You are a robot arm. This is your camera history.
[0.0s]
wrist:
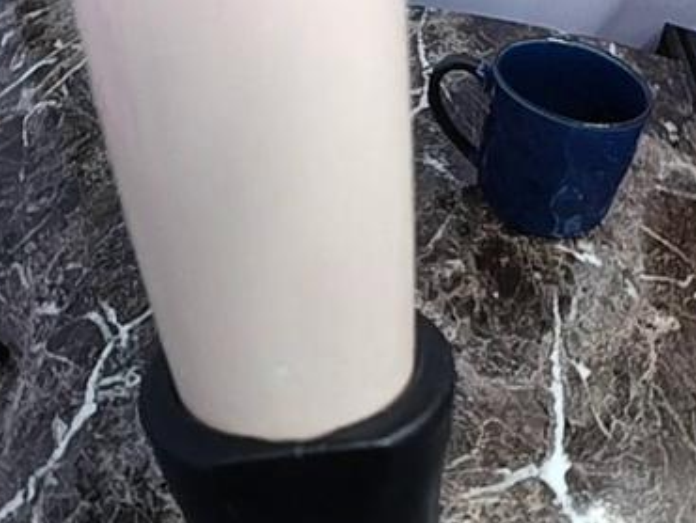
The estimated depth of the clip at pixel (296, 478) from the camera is 0.068 metres.
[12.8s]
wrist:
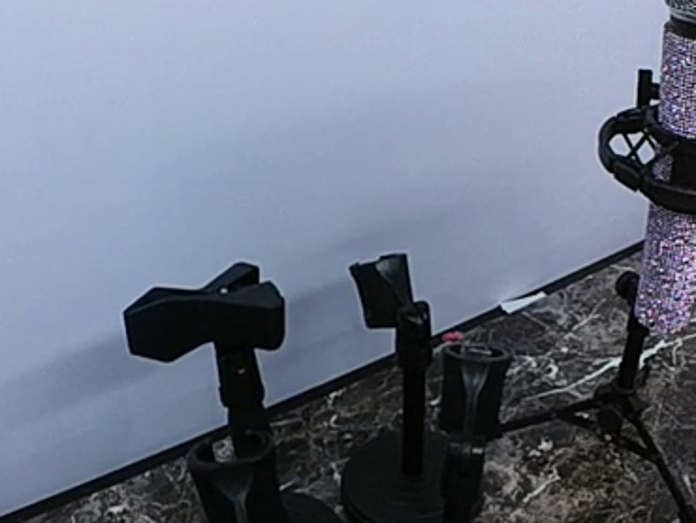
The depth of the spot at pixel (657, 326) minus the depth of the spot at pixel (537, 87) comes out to -0.281 metres.
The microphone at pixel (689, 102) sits 0.281 metres from the camera.
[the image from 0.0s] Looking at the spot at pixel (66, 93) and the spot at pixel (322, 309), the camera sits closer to the spot at pixel (322, 309).
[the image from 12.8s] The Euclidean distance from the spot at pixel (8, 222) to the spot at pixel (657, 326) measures 0.434 metres.
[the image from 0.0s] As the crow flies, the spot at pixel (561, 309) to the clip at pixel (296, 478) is 0.282 metres.
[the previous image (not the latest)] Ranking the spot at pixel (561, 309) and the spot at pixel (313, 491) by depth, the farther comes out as the spot at pixel (561, 309).
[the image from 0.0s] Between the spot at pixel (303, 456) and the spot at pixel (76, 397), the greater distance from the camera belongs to the spot at pixel (76, 397).
